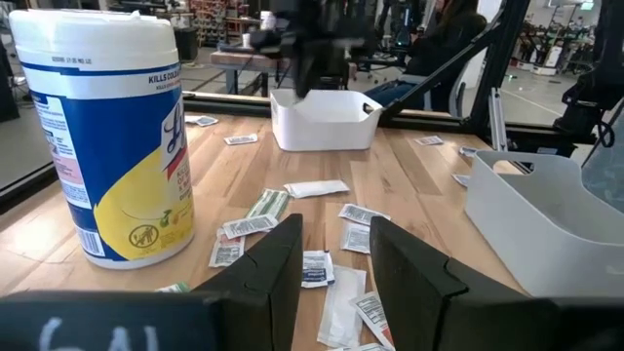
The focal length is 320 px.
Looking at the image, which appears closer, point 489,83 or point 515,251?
point 515,251

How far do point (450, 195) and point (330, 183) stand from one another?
0.182 m

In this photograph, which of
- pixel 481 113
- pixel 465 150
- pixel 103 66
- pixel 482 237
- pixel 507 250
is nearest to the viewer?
pixel 103 66

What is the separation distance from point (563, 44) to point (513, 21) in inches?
183.00

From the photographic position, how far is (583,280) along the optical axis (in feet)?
0.880

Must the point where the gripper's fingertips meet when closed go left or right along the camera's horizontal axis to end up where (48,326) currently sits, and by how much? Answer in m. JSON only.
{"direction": "left", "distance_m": 0.040}

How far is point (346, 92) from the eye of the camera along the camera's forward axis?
0.692 metres

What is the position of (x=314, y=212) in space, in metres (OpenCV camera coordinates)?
(0.000, 0.043, 0.408)

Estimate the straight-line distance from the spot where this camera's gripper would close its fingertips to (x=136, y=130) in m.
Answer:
0.210

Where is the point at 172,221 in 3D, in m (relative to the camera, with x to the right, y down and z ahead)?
(-0.136, 0.041, 0.299)

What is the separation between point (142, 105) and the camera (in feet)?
0.793

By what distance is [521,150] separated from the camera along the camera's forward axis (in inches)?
31.14

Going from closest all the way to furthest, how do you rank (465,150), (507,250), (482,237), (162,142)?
(162,142), (507,250), (482,237), (465,150)

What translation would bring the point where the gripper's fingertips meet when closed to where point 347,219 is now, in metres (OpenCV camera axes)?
(0.031, 0.033, 0.287)

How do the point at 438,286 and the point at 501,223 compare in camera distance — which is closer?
the point at 438,286

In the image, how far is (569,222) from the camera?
0.402 metres

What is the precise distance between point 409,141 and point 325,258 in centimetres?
42.3

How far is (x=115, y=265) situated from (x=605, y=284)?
435mm

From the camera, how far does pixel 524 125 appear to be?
0.819 m

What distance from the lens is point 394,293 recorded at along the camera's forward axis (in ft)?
0.279

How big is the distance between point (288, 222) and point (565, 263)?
0.287 metres

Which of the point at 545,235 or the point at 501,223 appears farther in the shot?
the point at 501,223

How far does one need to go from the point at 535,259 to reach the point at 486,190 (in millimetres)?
102

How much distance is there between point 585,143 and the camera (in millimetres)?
760

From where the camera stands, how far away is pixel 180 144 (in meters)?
0.286

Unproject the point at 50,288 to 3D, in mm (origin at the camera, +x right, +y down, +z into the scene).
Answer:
(-231, 96, 272)

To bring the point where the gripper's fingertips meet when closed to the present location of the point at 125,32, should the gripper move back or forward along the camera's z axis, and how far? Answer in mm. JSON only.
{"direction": "forward", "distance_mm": 112}
